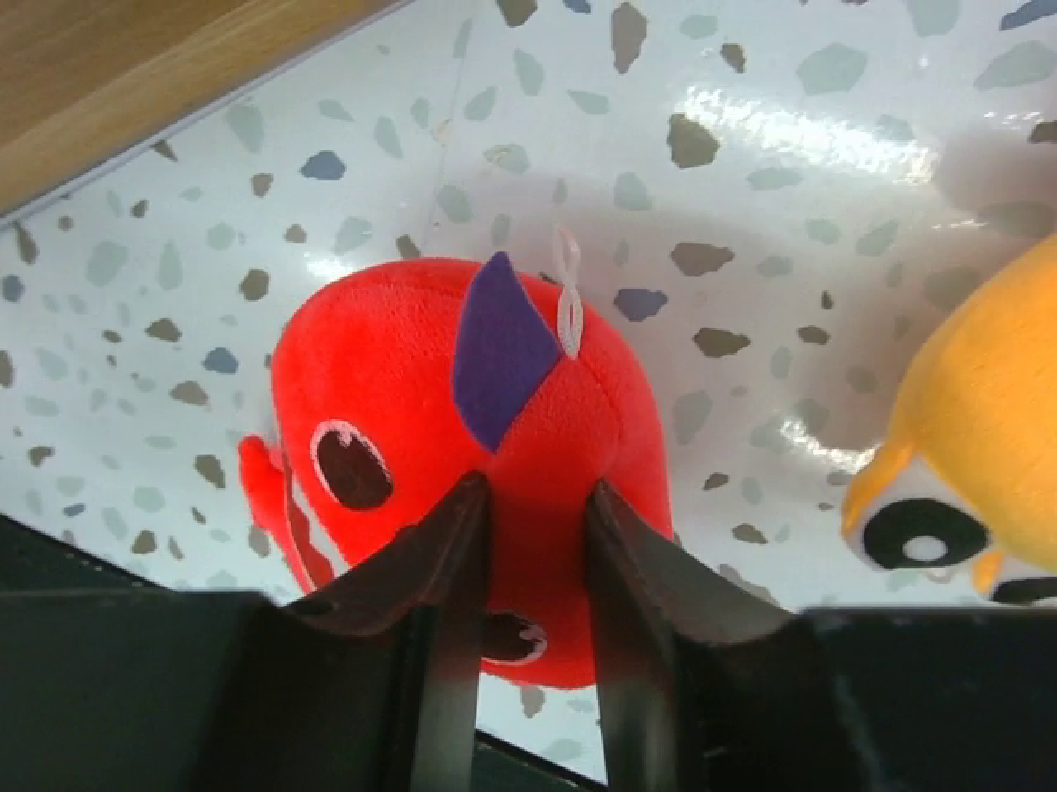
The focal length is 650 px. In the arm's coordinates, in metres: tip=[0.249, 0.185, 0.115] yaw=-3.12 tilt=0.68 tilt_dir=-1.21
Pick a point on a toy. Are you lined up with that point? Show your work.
Toy: pixel (423, 372)
Where the gripper would land, going straight down: (535, 484)
Gap right in the image ≈ -0.025 m
Gap up in the image ≈ 0.026 m
Image right, in the arm's axes = (cos(yaw), sin(yaw)) = (cos(-3.12), sin(-3.12)) = (-1.000, -0.022)
Image up, in the arm's axes = (-sin(yaw), cos(yaw)) = (0.022, -1.000)
Move = gap right · image right + gap up · image up = -0.025 · (-1.000, -0.022) + 0.026 · (0.022, -1.000) = (0.026, -0.025) m
New position = tip + move = (0.249, 0.185) + (0.026, -0.025) = (0.275, 0.160) m
Length of the move = √(0.026² + (-0.025)²) = 0.036 m
Lined up (within 0.02 m)? 0.036 ≥ 0.02, so no
